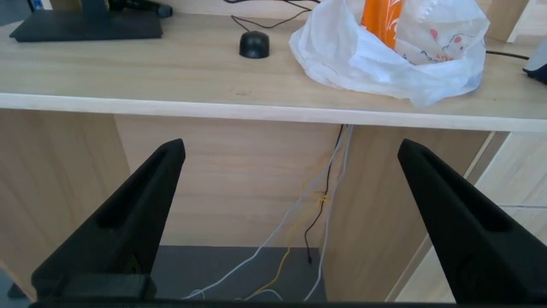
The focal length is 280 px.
**Question:** In standard pixel coordinates, does the black mouse have a larger x-coordinate than the orange drink bottle at pixel (380, 13)?
**Answer:** no

**Question:** Would the white shopping bag at pixel (426, 72) have to move rightward in the picture to reach its centre?
**Answer:** no

